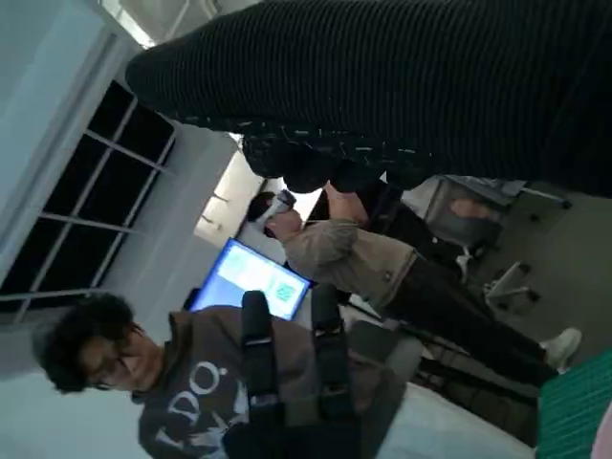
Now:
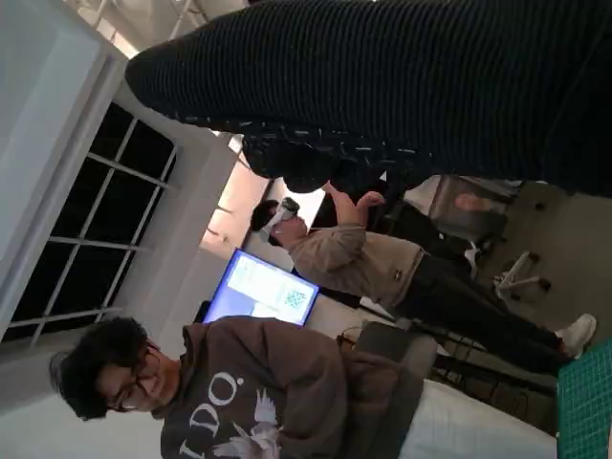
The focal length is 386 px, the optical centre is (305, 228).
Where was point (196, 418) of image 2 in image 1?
[176, 405]
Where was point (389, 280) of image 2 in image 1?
[379, 280]
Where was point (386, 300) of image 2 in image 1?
[375, 300]
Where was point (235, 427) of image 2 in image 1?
[214, 417]
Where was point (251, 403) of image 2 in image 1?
[233, 394]
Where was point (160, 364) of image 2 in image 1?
[144, 345]
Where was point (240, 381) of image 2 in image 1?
[223, 371]
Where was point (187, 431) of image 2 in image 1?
[166, 417]
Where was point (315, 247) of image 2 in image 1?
[306, 241]
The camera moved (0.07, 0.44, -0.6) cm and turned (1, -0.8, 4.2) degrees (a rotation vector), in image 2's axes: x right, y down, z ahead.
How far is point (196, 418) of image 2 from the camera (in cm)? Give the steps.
In image 1: (176, 405)
Lens distortion: small
With the camera's turn undone = (176, 405) rotated by (-1, 0.8, -4.2) degrees = (194, 421)
Shift in y = 421 - 418 = 3 px, too small to triangulate
Estimated depth ≈ 81.0 cm
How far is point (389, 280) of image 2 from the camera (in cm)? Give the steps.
In image 1: (379, 280)
Lens distortion: small
With the camera's turn undone = (379, 280) rotated by (-1, 0.8, -4.2) degrees = (389, 281)
Shift in y = 281 - 280 = 1 px, too small to triangulate
Estimated depth ≈ 136.1 cm
